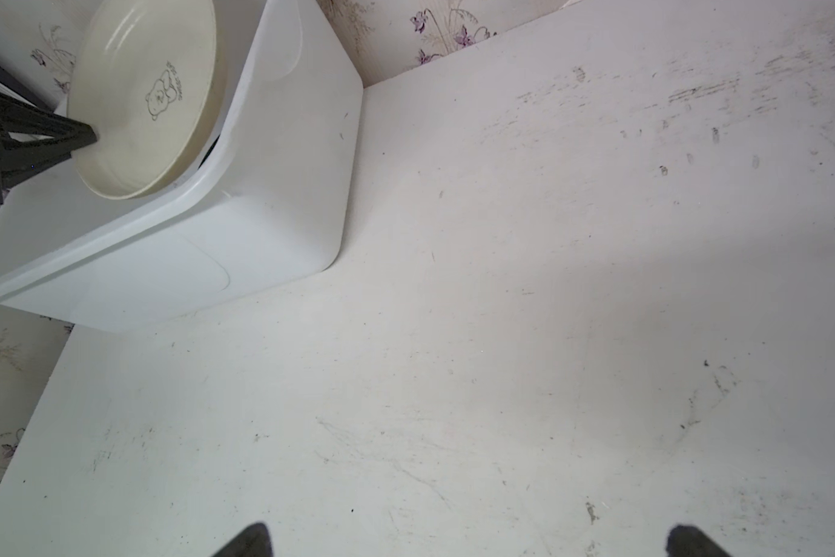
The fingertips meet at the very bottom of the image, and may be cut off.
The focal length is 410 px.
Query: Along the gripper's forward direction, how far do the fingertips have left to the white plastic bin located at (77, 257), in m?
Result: 0.25
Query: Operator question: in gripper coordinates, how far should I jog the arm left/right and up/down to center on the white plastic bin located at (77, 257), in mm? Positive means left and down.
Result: (+320, +23)
